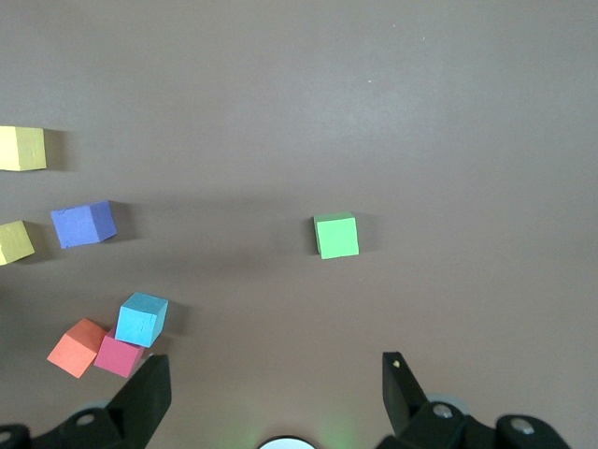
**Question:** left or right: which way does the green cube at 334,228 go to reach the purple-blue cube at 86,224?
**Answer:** Left.

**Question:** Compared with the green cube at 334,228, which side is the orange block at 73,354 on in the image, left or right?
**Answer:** Left.

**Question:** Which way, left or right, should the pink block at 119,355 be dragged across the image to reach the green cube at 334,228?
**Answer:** Right.

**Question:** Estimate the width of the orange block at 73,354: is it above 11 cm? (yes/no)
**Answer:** No.

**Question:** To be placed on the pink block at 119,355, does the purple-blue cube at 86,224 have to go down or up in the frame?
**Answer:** Down.

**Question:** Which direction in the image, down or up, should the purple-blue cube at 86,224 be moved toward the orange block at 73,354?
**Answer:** Down.

